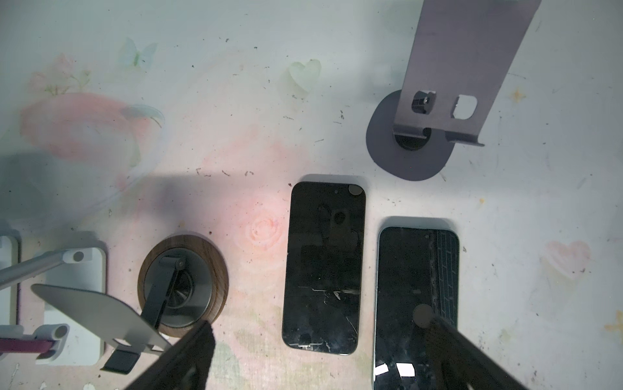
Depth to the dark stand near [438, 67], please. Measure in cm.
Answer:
14.0 cm
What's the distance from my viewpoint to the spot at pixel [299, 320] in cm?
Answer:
20.9 cm
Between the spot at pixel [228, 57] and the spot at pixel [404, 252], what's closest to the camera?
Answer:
the spot at pixel [404, 252]
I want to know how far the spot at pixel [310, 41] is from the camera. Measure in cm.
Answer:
23.6 cm
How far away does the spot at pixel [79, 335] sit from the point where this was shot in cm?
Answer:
23.0 cm
